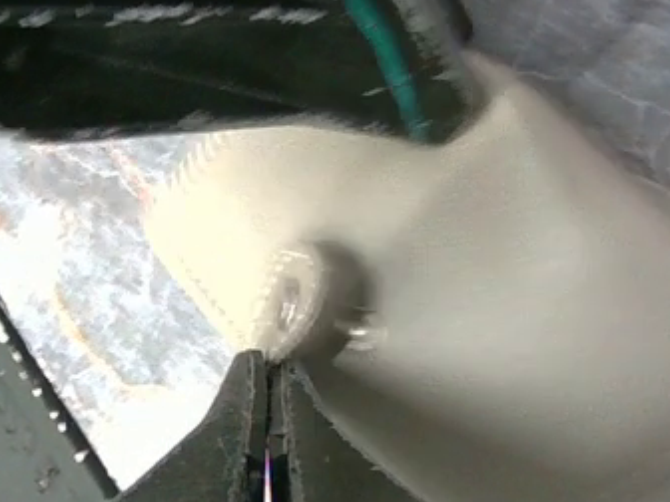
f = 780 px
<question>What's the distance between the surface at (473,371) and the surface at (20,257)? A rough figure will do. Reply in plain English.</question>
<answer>Somewhere around 0.13 meters.</answer>
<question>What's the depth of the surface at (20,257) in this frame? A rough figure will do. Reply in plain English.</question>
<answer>Close to 0.21 meters.</answer>
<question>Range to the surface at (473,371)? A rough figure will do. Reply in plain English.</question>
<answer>Roughly 0.14 meters.</answer>
